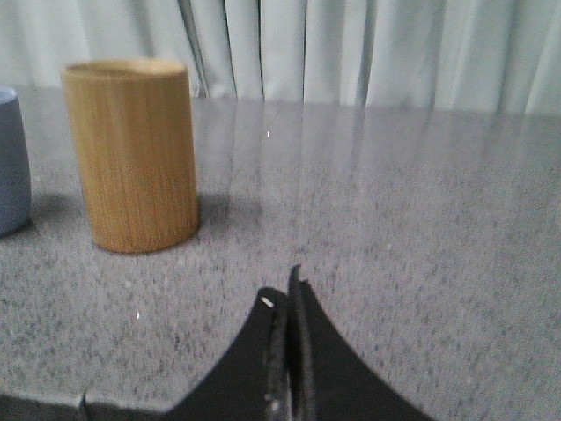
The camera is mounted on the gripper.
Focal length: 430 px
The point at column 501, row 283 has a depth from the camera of 29.2 centimetres.
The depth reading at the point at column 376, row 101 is 74.3 centimetres.
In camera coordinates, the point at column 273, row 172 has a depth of 46.1 centimetres.
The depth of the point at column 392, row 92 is 73.1 centimetres.
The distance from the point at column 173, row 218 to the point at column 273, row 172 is 17.2 centimetres.
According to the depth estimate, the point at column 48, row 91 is 78.7 centimetres from the camera.
